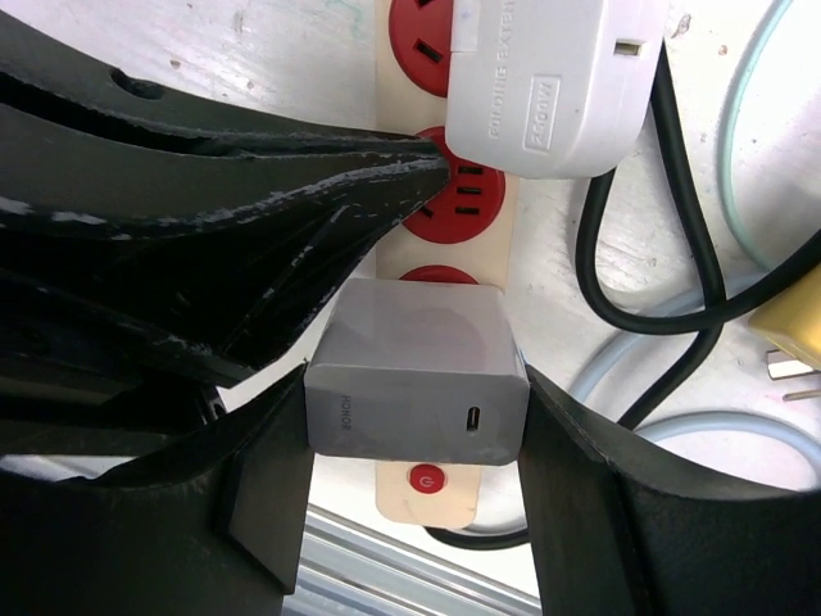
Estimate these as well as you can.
(1) Estimate depth: the cream power strip seen at <423, 494>.
1) 343mm
2) 205mm
3) 573mm
Solution: 2
(2) Ignore everything else; how wide is the plug seen at <411, 372>?
1) 32mm
2) 52mm
Solution: 2
(3) What's nearer the camera in this picture, the red socket seen at <468, 199> or the plug seen at <411, 372>?
1) the red socket
2) the plug
Solution: 2
(4) If I drew a straight line from the red socket seen at <468, 199> to the cream power strip seen at <423, 494>, how long would it be?
1) 488mm
2) 120mm
3) 242mm
Solution: 2
